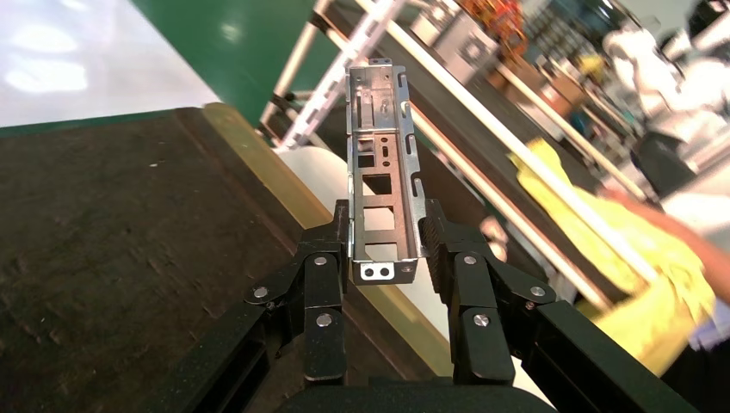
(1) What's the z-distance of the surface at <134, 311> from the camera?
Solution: Around 23.0cm.
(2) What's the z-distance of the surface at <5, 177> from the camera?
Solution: Around 23.7cm.
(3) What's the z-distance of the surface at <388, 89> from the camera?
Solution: Around 21.1cm.
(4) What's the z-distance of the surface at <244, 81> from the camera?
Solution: Around 175.1cm.
